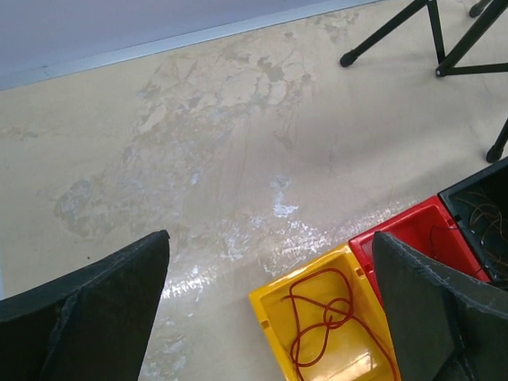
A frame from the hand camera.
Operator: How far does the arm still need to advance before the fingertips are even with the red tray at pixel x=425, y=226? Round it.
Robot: 0.16 m
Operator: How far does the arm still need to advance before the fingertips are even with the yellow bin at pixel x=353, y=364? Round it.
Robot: 0.03 m
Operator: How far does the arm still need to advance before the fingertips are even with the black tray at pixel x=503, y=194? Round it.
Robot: 0.21 m
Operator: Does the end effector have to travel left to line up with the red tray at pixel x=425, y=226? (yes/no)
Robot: No
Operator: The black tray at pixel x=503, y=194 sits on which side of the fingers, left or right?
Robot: Right
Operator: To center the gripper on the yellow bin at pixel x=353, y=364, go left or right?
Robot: Right
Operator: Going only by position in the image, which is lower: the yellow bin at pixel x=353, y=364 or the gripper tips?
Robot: The yellow bin at pixel x=353, y=364
